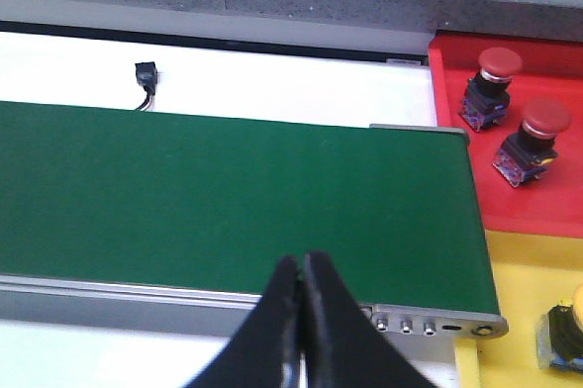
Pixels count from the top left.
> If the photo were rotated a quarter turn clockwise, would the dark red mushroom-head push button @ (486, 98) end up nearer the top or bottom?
Bottom.
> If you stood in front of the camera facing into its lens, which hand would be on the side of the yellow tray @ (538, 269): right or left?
Left.
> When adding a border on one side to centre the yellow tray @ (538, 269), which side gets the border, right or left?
Right.
